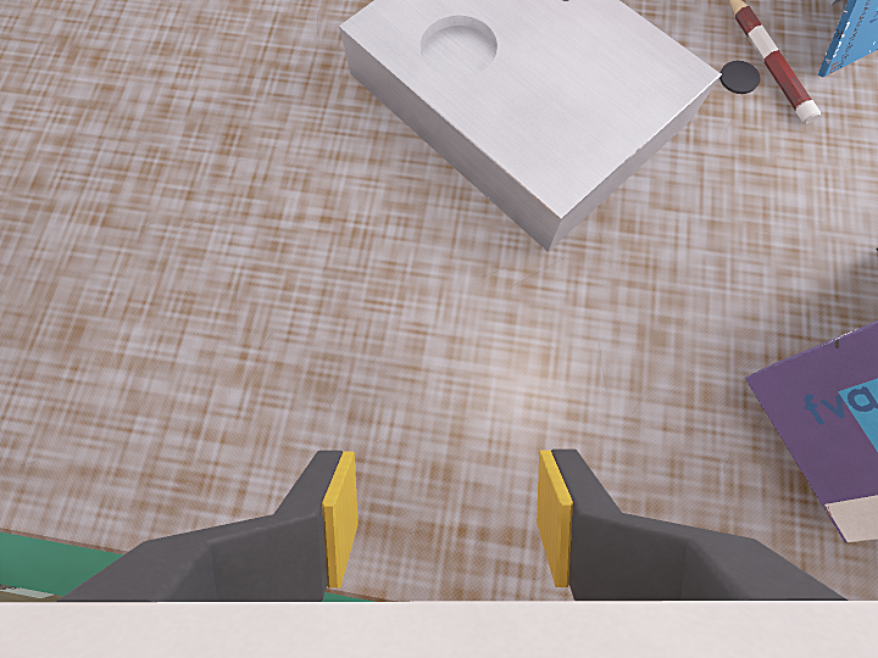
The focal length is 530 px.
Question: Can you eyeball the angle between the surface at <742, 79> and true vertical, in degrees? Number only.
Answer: 90

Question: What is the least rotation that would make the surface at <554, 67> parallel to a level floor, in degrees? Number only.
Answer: 0

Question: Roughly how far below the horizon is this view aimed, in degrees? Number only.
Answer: 73

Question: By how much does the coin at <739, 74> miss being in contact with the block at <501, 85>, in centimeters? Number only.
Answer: 2.8

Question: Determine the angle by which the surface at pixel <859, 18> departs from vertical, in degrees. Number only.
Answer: 21

